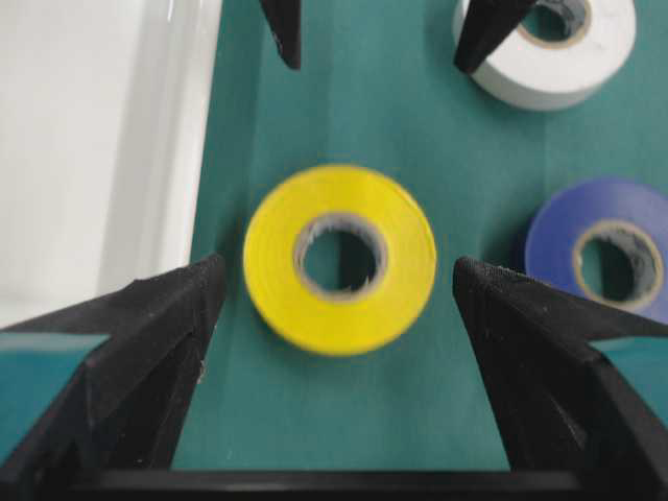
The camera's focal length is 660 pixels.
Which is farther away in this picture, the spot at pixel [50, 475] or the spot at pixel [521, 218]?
spot at pixel [521, 218]
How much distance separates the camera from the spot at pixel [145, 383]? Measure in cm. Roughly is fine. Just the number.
14
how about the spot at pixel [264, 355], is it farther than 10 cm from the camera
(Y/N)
Y
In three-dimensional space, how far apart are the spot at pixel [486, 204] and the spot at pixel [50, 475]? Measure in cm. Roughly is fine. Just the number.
22
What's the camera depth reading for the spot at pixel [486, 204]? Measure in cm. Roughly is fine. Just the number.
28
